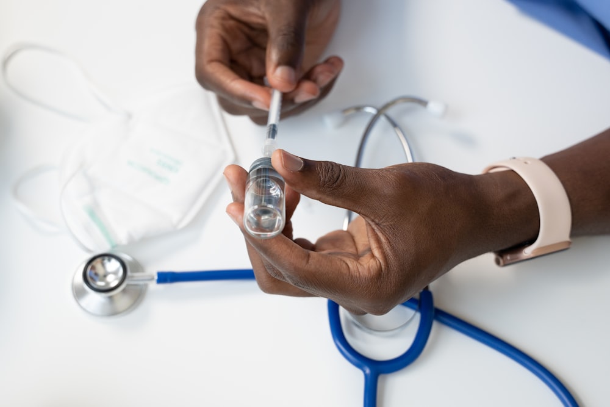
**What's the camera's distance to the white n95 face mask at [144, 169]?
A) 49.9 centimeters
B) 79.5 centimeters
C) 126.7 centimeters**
A)

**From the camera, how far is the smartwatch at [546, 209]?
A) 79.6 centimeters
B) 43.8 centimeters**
B)

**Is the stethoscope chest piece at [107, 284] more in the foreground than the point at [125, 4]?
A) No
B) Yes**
B)

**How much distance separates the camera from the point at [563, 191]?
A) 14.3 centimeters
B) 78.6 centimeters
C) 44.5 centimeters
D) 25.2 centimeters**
C)

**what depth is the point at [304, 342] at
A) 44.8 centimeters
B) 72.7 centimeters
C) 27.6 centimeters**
A)

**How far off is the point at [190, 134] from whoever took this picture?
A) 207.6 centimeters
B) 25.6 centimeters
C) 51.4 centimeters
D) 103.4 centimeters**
C)

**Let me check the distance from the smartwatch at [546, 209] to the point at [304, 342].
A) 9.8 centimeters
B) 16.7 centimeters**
B)

